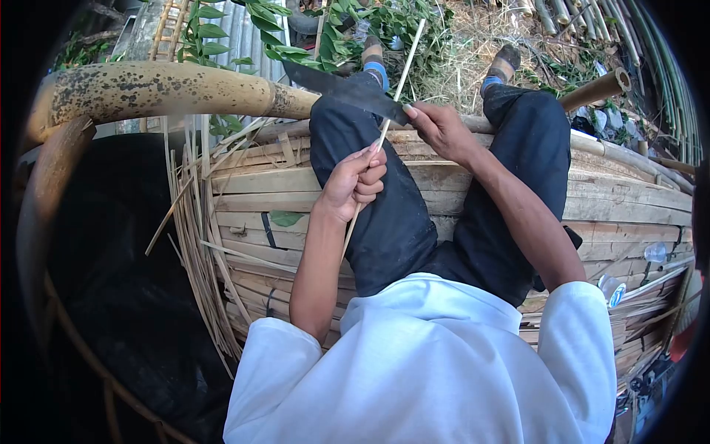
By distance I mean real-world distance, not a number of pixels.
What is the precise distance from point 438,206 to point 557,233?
0.24 m

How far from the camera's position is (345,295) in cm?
62.4

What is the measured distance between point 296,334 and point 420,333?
18.1 centimetres

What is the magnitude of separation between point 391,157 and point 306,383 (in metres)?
0.35

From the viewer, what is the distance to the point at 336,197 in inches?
12.39

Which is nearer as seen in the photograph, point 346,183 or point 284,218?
point 346,183

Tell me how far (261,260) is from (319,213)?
40.8 centimetres

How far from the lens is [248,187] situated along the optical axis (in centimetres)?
57.0

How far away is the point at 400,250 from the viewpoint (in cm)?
37.2

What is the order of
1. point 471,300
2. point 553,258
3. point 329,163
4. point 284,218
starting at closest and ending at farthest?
1. point 553,258
2. point 471,300
3. point 329,163
4. point 284,218

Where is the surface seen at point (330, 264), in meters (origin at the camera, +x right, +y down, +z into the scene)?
(-0.052, 0.073, 0.352)

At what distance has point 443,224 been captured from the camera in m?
0.45

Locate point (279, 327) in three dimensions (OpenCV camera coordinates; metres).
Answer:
(-0.122, 0.160, 0.289)

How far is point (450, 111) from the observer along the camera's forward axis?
0.27 meters

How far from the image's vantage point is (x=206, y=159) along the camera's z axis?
0.59m

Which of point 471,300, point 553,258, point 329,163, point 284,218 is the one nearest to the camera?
point 553,258

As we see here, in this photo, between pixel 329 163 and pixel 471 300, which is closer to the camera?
pixel 471 300

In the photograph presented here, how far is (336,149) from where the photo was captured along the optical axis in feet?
1.16

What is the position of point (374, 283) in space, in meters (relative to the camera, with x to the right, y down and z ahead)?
(0.020, 0.116, 0.396)

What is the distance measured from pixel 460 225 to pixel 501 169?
13.9 cm

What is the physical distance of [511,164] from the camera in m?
0.29

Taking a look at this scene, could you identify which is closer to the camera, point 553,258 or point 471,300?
point 553,258

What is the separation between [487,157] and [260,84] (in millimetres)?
407
